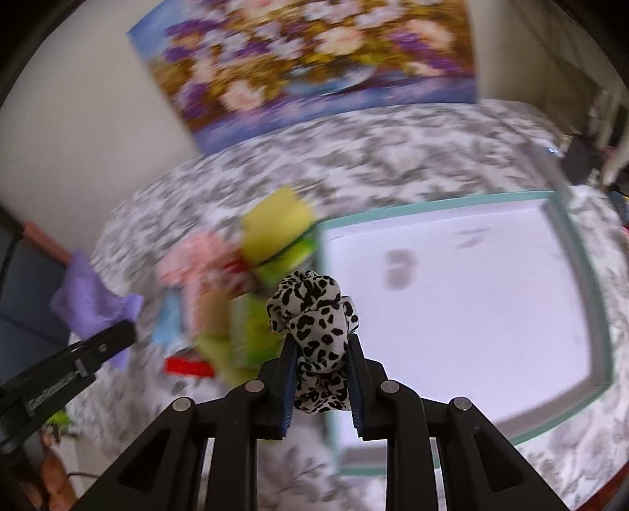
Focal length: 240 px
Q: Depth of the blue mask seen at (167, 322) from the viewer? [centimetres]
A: 23 centimetres
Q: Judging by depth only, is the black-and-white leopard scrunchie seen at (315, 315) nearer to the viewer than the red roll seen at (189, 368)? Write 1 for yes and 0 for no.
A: 1
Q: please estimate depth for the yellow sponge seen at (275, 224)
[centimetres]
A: 22 centimetres
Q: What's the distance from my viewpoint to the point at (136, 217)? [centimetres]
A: 47 centimetres
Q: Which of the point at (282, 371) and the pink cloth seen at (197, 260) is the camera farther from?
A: the pink cloth seen at (197, 260)
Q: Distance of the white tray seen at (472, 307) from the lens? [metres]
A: 0.19 metres
